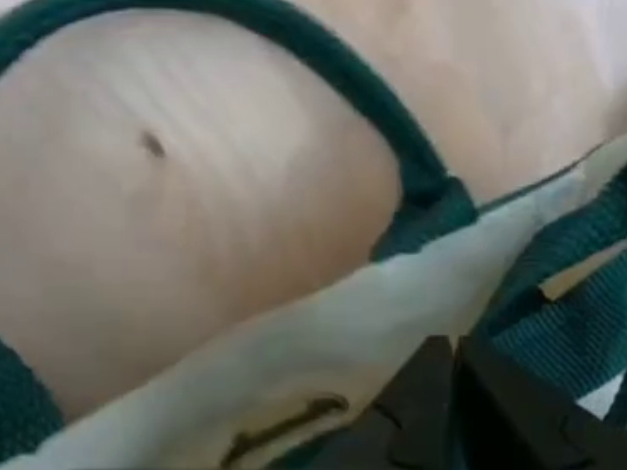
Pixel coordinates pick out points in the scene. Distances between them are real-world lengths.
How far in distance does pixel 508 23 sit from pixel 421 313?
9.9 centimetres

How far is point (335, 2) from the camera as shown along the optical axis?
0.15 m

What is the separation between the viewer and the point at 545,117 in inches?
7.10

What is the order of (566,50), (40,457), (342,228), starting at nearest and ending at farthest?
(40,457) → (342,228) → (566,50)

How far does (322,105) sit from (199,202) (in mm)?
41

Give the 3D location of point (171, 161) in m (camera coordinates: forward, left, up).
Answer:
(0.136, 0.032, 0.017)

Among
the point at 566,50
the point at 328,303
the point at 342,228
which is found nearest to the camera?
the point at 328,303

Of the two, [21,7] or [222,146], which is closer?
[21,7]

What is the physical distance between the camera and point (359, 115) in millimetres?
154

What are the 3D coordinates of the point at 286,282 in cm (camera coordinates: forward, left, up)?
(15.1, 0.7, -1.3)

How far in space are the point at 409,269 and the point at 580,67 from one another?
0.11m

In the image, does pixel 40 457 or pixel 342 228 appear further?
pixel 342 228

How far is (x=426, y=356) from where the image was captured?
91 mm

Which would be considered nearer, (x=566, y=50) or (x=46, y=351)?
(x=46, y=351)

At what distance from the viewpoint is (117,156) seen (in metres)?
0.13

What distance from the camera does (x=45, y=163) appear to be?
0.414ft

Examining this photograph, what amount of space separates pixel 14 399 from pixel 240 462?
44 millimetres

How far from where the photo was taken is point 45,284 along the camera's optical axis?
0.426 feet

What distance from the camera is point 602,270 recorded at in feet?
0.39

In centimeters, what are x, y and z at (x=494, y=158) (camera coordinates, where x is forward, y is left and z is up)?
(17.4, -5.9, 2.5)

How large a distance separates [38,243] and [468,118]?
0.393 feet

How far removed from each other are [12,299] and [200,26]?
73mm

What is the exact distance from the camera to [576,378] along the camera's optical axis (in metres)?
0.12
